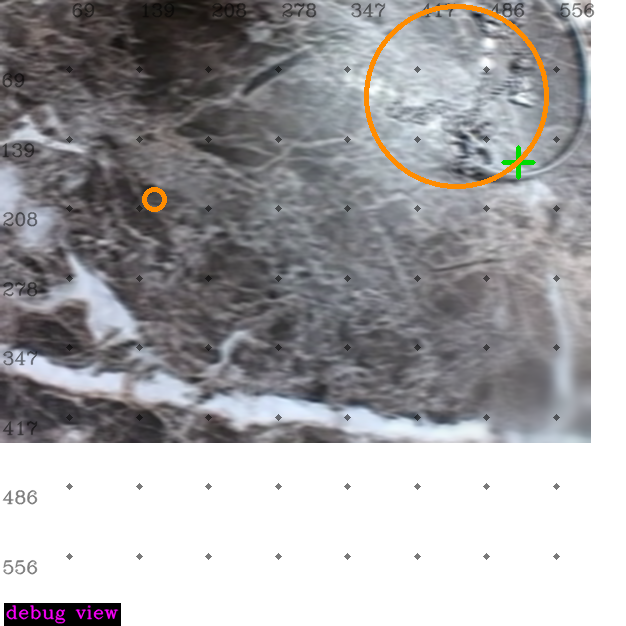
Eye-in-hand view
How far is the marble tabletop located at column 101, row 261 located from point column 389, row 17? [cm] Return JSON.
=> {"answer_cm": 8.0}
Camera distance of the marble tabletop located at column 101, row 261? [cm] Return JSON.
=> {"answer_cm": 9.6}
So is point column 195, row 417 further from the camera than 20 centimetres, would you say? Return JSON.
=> {"answer": false}
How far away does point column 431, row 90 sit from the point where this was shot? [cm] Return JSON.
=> {"answer_cm": 11.1}
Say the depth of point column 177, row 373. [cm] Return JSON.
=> {"answer_cm": 9.8}
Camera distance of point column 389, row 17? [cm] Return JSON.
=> {"answer_cm": 11.0}
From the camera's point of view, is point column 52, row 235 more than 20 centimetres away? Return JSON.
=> {"answer": false}
